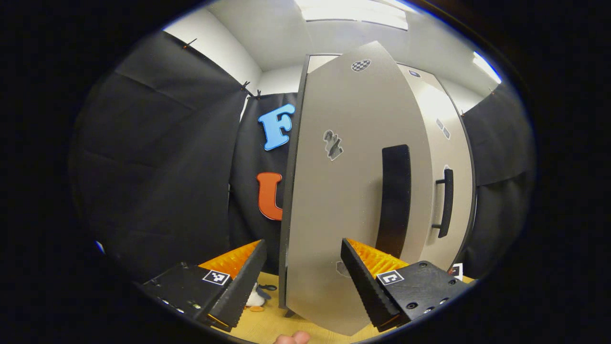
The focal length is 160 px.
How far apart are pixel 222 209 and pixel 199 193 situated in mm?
209

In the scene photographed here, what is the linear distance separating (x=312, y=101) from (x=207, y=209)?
2.505ft

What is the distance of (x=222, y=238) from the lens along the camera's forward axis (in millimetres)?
758

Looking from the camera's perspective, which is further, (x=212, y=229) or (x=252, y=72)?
(x=252, y=72)

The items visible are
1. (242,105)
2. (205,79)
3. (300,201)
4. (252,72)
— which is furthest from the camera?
(252,72)

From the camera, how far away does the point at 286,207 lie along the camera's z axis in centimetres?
31.4

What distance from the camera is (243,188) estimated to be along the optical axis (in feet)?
2.880

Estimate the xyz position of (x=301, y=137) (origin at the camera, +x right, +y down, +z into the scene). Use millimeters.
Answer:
(-7, -92, 325)

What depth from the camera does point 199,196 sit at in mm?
632

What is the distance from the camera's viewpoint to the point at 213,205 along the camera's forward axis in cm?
72.4

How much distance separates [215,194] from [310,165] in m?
0.698

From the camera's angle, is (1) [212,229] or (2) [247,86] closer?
(1) [212,229]

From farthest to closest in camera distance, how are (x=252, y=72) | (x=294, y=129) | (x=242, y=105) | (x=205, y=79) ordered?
1. (x=252, y=72)
2. (x=242, y=105)
3. (x=205, y=79)
4. (x=294, y=129)

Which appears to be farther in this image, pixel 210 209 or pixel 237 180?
pixel 237 180

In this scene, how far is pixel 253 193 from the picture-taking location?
2.872ft

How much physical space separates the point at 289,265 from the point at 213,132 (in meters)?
0.800

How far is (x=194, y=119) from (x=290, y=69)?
55.66 inches

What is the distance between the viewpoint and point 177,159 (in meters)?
0.503

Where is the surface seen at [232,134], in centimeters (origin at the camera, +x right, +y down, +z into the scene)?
(-45.8, -29.2, 86.6)

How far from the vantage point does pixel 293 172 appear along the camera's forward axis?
1.065 ft

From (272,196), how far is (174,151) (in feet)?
1.983

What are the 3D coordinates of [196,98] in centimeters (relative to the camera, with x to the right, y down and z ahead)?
(-54.7, -44.0, 53.7)

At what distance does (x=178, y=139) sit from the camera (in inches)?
19.56
